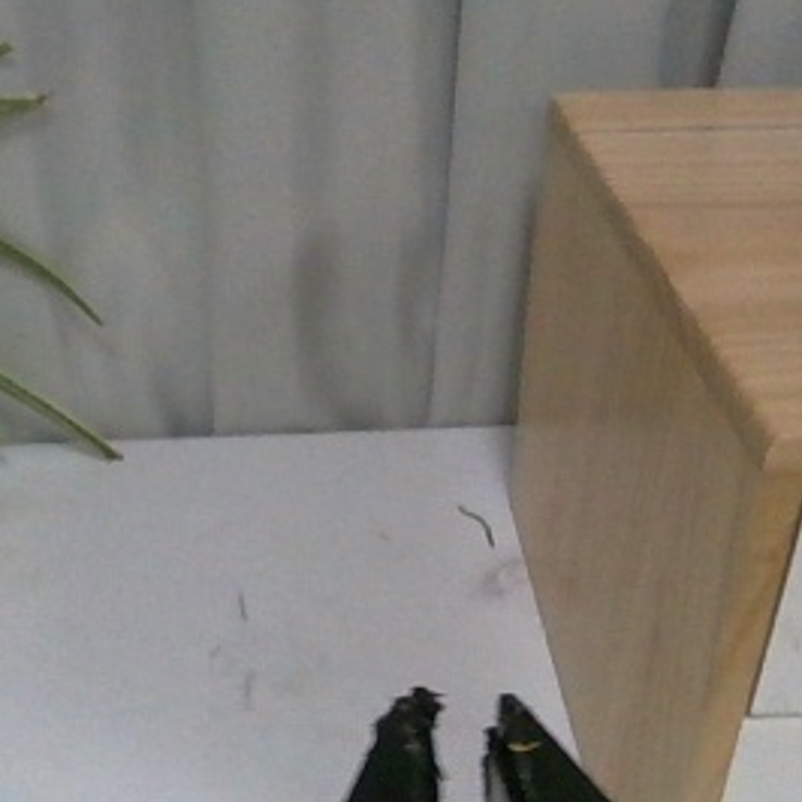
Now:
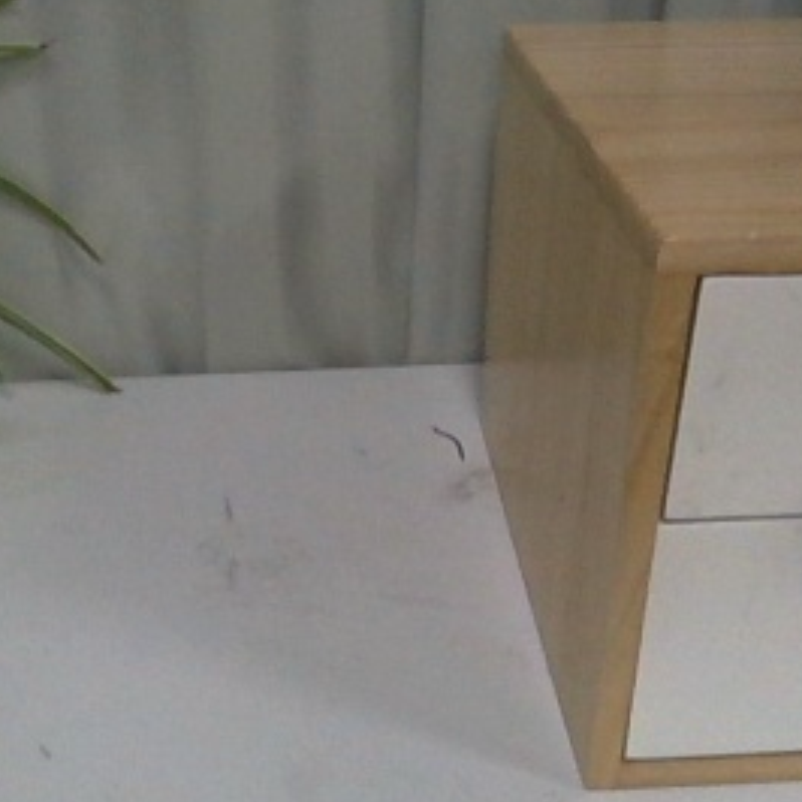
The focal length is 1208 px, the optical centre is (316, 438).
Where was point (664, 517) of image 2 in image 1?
[751, 712]
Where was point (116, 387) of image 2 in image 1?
[117, 453]
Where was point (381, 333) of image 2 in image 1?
[402, 394]
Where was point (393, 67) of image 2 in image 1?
[422, 122]
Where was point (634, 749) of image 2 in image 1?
out of view
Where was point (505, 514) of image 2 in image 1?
[538, 613]
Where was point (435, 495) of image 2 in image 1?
[463, 590]
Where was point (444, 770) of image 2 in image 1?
out of view
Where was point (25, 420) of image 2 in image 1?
[20, 492]
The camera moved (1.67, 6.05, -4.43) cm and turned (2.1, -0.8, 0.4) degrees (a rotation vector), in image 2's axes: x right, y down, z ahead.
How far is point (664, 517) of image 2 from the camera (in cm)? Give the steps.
Match in image 1: (751, 712)
Lens distortion: small
With the camera's turn undone = (751, 712) rotated by (-2.1, 0.8, -0.4) degrees = (776, 757)
Parallax in y = 757 - 517 = 240 px
Pixels from centre = 757 - 438 = 319 px
Depth = (focal length × move down - pixels from centre × move ahead) / parallax = (1208 × 6.05 - 319 × (-4.43)) / 240 = (7308.4 - (-1413.17)) / 240 = 8721.57 / 240 = 36.3 cm
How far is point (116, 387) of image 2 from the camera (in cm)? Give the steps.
Match in image 1: (117, 453)
Lens distortion: small
With the camera's turn undone = (117, 453) rotated by (-2.1, 0.8, -0.4) degrees = (134, 499)
Parallax in y = 499 - 387 = 112 px
Pixels from centre = 499 - 438 = 61 px
Depth = (focal length × move down - pixels from centre × move ahead) / parallax = (1208 × 6.05 - 61 × (-4.43)) / 112 = (7308.4 - (-270.23)) / 112 = 7578.63 / 112 = 67.7 cm
